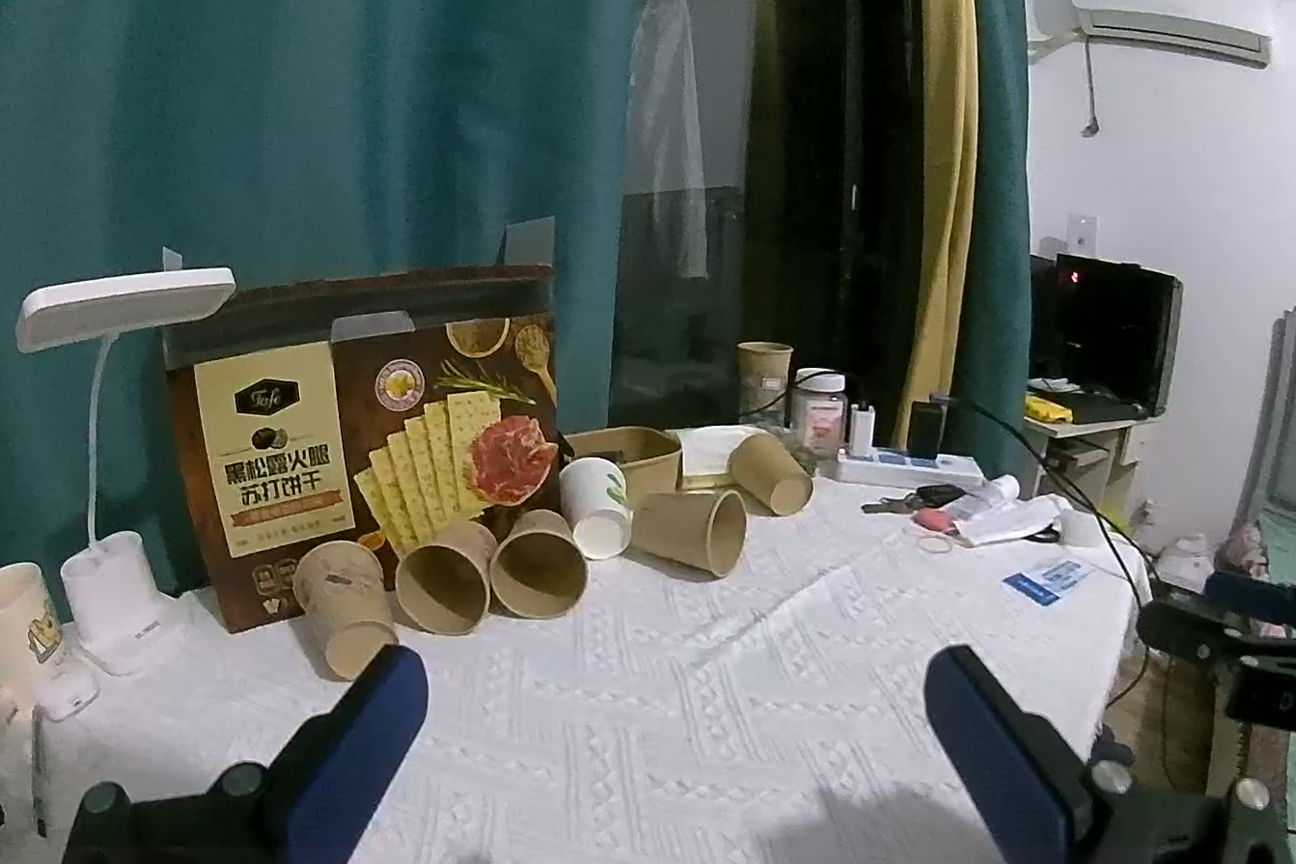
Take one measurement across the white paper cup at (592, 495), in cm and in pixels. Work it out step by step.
True size ~ 10.2 cm
Endpoints: (585, 457), (606, 559)
Apparent size = sqrt((606 - 585)**2 + (559 - 457)**2) = 104 px
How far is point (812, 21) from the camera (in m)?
1.058
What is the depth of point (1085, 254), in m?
1.591
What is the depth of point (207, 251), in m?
0.366
